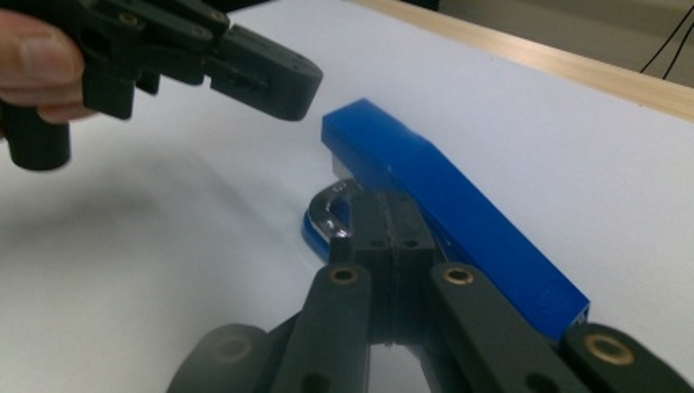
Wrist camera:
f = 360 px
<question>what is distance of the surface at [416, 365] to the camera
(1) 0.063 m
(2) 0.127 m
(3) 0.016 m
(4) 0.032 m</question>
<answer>2</answer>
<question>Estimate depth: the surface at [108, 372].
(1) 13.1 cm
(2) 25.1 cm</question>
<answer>1</answer>
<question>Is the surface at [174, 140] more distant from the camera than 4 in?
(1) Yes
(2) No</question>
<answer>1</answer>
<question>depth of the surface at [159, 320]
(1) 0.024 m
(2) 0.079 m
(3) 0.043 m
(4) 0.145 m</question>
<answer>4</answer>
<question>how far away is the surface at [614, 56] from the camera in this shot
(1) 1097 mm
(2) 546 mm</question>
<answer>1</answer>
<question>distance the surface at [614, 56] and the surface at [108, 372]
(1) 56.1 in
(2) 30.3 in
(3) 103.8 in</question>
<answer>1</answer>
